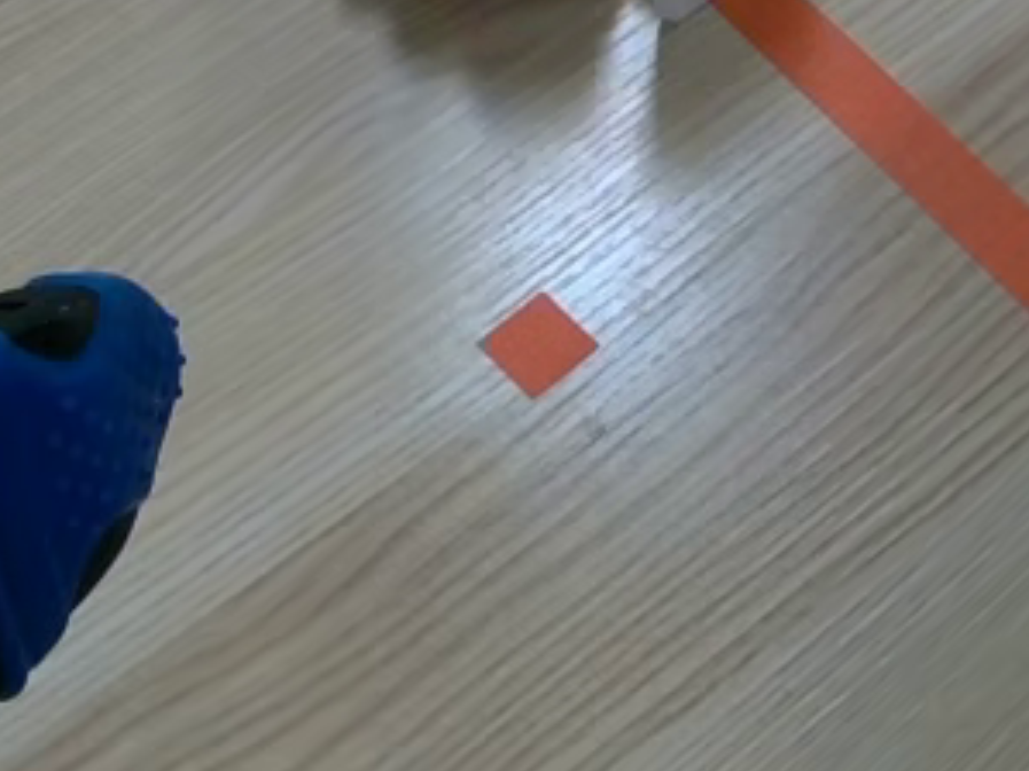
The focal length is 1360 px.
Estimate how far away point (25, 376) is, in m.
0.091
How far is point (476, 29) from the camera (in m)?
0.352
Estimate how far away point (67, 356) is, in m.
0.096
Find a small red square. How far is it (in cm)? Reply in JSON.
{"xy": [538, 345], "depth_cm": 31.2}
